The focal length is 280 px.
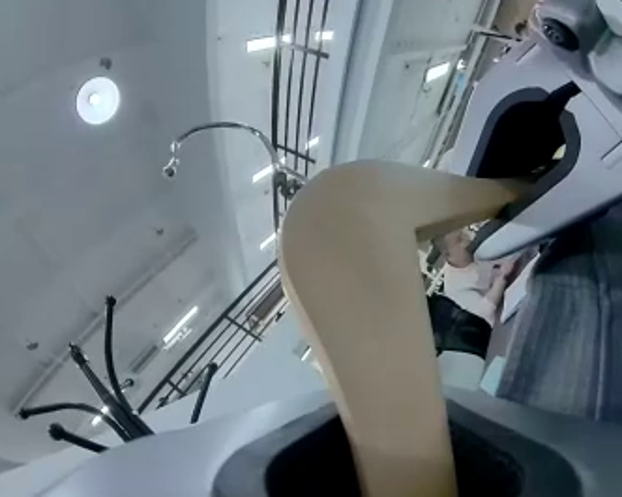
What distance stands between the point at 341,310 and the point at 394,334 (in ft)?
0.062

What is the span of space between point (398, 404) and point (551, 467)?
47mm

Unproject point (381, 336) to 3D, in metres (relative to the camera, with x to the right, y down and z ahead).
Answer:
(0.022, 0.029, 0.086)

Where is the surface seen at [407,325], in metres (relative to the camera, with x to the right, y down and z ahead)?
(0.031, 0.025, 0.086)

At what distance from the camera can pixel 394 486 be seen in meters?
0.071

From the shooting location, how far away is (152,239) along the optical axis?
526.9 centimetres

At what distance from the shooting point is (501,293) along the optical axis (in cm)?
143.4

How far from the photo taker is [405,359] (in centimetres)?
8.2

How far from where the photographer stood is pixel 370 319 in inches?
3.48

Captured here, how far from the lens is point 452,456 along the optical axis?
7.0cm

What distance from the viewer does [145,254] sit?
5294 mm

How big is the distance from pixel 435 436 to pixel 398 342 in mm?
33

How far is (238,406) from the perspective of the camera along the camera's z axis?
2748mm

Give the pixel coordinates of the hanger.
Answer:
[368, 332]

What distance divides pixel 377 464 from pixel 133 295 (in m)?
6.308
